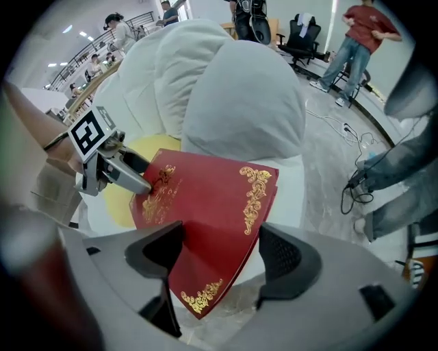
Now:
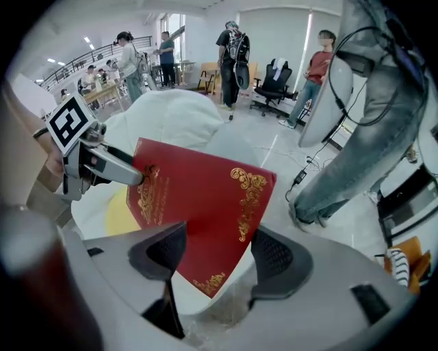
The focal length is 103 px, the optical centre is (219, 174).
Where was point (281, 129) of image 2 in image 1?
[313, 91]
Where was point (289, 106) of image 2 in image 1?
[321, 68]
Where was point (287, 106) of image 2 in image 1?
[318, 68]
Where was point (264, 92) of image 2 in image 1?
[290, 49]
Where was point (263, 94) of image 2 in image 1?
[289, 51]
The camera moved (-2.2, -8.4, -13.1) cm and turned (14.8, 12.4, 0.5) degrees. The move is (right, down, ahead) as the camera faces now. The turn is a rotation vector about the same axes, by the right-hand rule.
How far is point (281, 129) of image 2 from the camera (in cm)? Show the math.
Same point in image 1: (313, 91)
Lens distortion: too large to triangulate
Depth ≈ 143.4 cm
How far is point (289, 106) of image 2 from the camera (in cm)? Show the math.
Same point in image 1: (321, 68)
Lens distortion: too large to triangulate
Depth ≈ 170.7 cm
